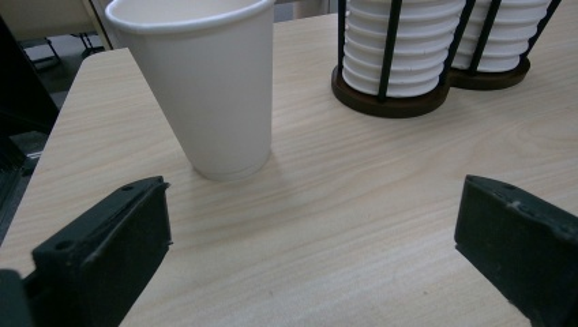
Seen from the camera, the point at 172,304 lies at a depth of 13.7 centimetres.
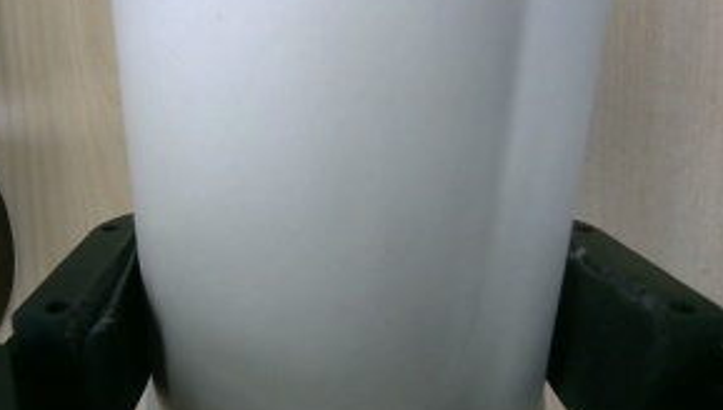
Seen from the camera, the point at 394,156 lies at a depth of 4.7 centimetres.
